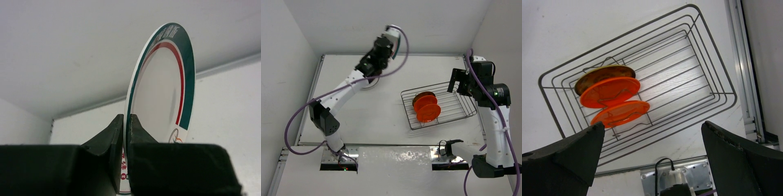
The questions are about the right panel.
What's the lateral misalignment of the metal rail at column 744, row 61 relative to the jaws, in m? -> Right: 0.273 m
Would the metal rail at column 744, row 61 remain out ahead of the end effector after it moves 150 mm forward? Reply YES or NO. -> YES
